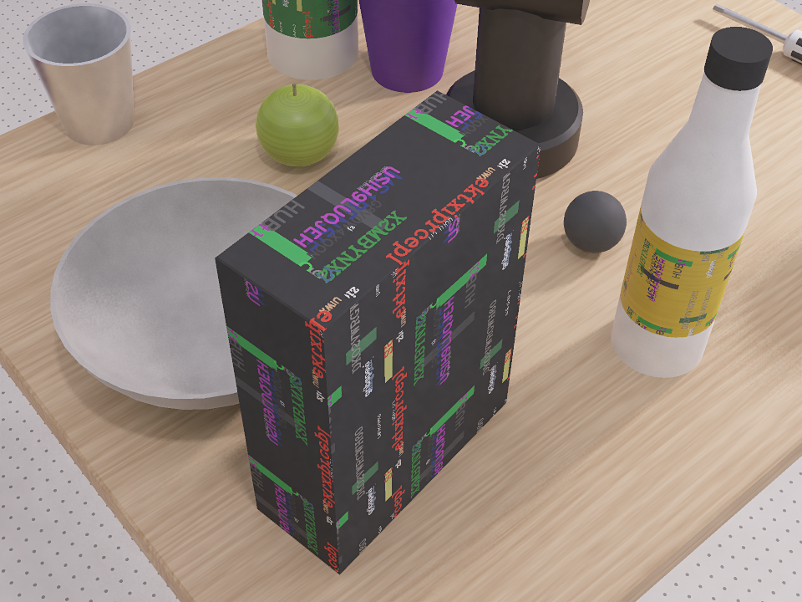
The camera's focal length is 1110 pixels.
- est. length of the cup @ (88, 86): 4.0 in.
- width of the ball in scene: 1.6 in.
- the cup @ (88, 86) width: 2.7 in.
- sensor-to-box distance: 19.3 in.
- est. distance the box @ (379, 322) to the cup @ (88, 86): 16.0 in.
